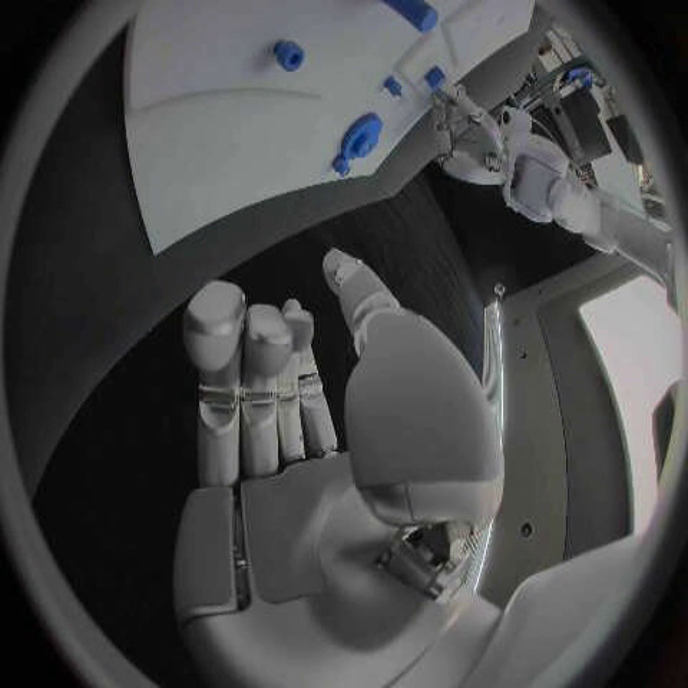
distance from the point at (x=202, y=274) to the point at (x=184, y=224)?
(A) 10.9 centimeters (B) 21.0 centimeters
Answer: A
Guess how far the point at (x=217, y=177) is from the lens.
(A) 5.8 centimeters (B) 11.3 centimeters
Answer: B
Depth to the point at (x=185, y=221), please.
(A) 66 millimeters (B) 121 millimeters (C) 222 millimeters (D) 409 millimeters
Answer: B
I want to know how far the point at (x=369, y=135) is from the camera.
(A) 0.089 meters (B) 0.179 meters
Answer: B
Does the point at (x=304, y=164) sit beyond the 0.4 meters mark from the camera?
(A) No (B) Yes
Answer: A
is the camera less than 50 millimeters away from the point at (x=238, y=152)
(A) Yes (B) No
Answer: B
